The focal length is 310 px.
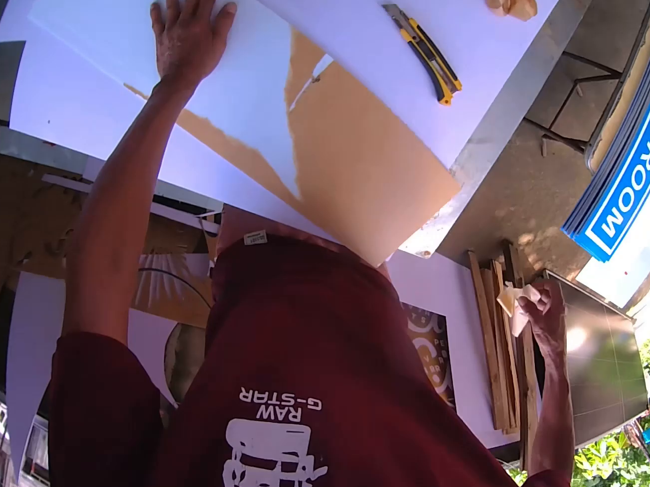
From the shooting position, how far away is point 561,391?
0.33 meters

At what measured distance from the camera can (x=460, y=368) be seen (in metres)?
1.13

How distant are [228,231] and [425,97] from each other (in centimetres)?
40.8

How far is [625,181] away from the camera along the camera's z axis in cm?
39.9

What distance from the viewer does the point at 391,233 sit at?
496 millimetres

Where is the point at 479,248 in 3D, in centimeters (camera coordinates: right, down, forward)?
(78.0, 1.8, 142.3)

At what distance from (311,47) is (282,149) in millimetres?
148

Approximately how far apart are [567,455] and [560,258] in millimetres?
1701

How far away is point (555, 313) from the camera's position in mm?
377

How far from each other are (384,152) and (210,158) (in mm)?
256

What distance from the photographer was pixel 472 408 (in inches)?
39.76

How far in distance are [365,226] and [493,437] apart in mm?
1133

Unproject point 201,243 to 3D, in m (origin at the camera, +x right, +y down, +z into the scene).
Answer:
(-0.517, -0.010, 1.204)

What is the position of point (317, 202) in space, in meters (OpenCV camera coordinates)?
(-0.011, -0.061, 0.457)

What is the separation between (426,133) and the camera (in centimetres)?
41.3

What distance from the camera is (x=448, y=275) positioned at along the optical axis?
1425 millimetres

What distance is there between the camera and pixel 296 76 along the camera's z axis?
358 millimetres
